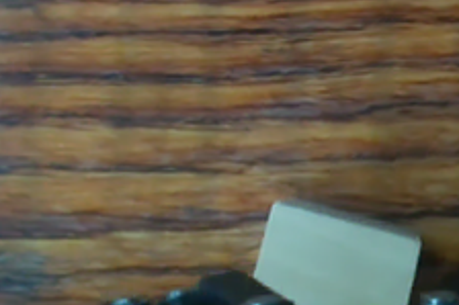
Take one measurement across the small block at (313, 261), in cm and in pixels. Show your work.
True size: about 6.0 cm
Opposite edges: (261, 248), (410, 287)
Apparent size = sqrt((410 - 261)^2 + (287 - 248)^2) = 154 px
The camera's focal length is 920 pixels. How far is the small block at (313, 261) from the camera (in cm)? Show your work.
Depth = focal length * true size / apparent size = 920 * 6.0 / 154 = 35.8 cm
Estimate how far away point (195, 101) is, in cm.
42.6
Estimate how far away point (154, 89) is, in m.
0.428
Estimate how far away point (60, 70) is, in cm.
43.0
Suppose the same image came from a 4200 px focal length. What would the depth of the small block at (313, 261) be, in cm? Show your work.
Depth = focal length * true size / apparent size = 4200 * 6.0 / 154 = 163.6 cm
